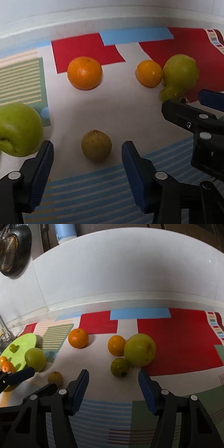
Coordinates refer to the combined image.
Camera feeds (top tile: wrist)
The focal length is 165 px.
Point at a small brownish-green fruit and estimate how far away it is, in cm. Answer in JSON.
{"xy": [96, 146], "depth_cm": 12.9}
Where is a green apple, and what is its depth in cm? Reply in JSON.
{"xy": [16, 129], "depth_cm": 11.9}
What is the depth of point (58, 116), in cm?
17.7
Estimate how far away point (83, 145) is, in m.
0.134
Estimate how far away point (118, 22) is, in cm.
28.4
